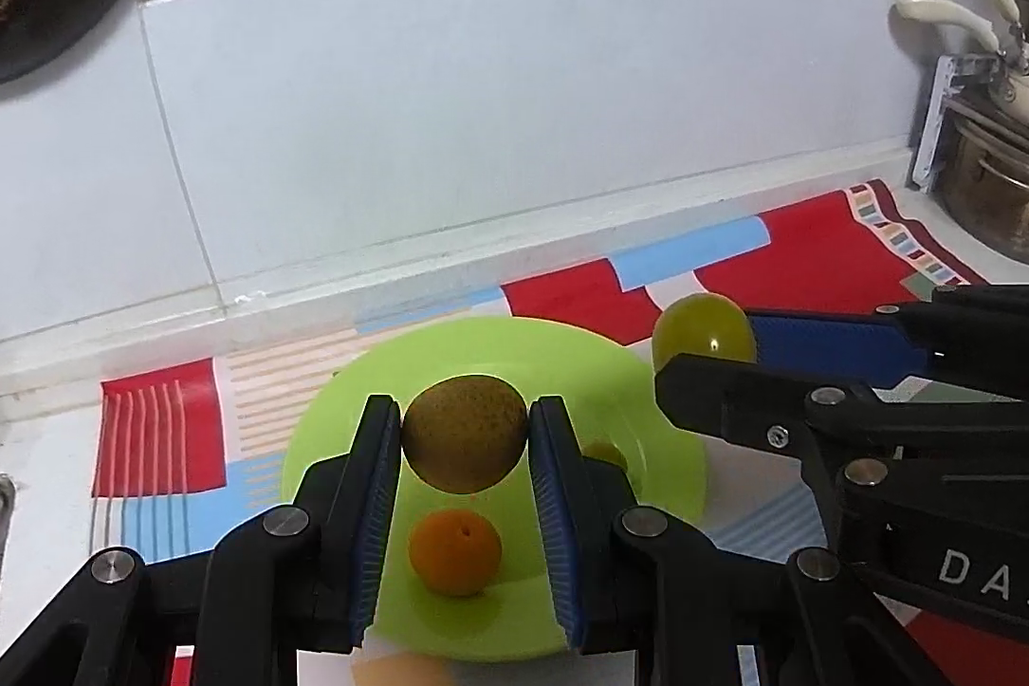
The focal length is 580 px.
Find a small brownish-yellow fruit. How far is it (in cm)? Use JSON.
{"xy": [462, 427], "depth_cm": 10.9}
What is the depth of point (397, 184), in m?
0.366
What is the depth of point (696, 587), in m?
0.061
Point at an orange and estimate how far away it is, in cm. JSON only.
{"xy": [451, 547], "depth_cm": 22.5}
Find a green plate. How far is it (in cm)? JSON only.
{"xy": [604, 384], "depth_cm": 32.7}
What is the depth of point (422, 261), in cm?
39.6
